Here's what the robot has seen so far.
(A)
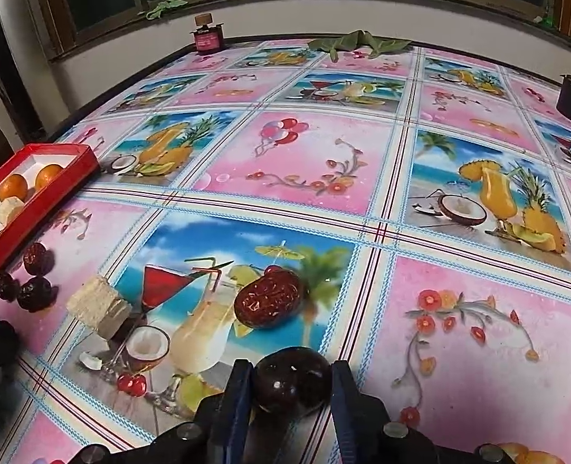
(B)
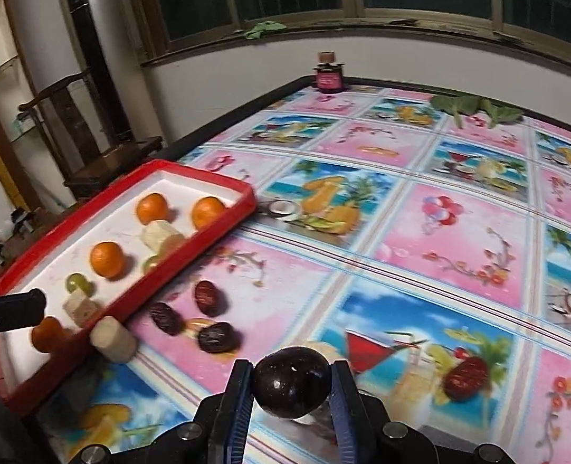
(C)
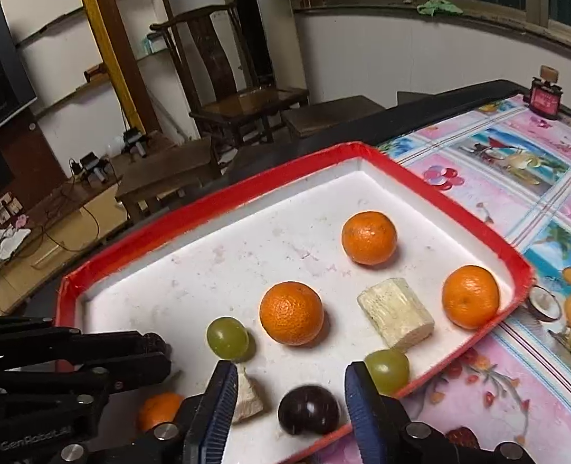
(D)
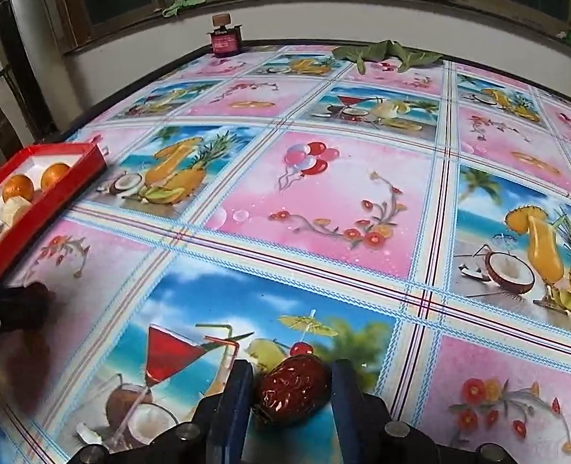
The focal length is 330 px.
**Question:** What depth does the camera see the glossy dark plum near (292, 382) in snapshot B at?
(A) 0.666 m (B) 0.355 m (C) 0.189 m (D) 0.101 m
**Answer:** (D)

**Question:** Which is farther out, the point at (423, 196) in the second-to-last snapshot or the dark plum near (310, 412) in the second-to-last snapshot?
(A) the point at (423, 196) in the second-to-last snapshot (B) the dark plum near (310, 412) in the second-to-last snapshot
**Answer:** (A)

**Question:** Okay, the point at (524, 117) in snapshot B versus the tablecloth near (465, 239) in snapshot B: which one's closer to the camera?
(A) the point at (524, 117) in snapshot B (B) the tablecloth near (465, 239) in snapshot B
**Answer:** (B)

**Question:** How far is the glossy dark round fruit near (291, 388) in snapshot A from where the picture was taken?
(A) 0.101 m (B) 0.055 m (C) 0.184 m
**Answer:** (A)

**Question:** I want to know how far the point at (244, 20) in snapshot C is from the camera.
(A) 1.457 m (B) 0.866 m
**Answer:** (A)

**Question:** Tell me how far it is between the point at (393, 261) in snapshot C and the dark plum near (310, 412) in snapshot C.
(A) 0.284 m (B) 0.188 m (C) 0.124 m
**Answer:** (C)

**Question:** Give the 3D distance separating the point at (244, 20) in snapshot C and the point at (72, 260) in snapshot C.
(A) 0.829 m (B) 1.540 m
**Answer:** (B)

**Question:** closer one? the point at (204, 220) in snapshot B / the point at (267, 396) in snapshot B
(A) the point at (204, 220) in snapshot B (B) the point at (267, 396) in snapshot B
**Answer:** (B)

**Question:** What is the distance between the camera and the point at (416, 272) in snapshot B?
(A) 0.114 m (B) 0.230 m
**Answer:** (B)

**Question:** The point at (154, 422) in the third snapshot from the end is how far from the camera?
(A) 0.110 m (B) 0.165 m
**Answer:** (B)

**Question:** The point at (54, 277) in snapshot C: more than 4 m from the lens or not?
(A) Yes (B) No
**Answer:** (B)

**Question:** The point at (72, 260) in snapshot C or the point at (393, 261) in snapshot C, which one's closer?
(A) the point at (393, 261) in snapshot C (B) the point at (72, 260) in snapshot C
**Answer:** (A)

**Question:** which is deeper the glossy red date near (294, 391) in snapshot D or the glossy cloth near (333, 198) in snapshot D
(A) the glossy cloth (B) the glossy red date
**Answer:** (A)

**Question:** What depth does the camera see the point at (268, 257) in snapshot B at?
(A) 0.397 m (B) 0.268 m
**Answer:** (B)

